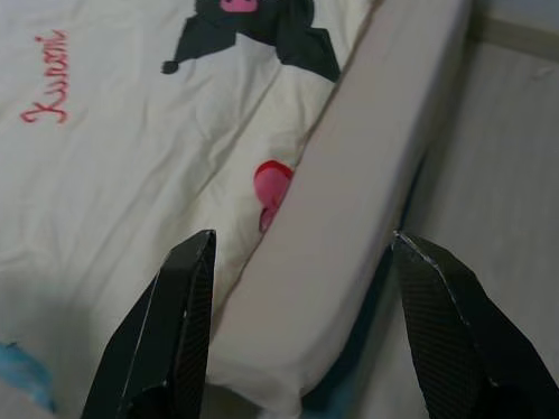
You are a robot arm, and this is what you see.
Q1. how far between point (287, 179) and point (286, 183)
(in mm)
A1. about 3mm

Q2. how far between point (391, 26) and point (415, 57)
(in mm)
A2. about 48mm

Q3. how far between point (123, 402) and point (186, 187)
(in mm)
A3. about 338mm

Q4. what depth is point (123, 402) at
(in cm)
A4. about 6.6cm

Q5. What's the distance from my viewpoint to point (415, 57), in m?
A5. about 0.524m

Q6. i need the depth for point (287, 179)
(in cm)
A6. about 42.5cm

